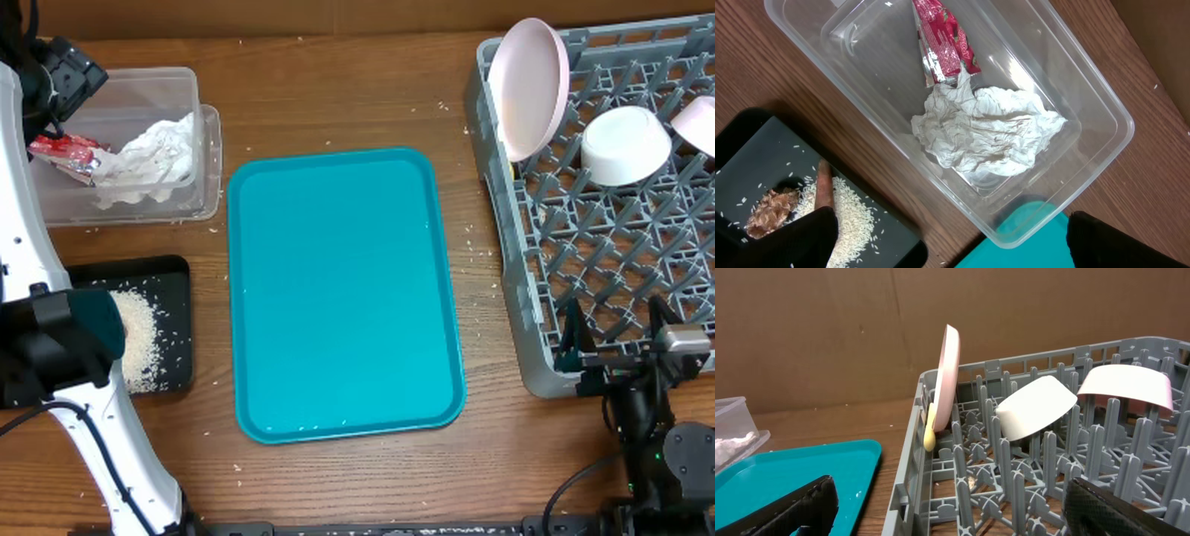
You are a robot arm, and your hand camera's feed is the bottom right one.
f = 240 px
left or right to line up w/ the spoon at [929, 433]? Left
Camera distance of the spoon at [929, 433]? Roughly 13.8 in
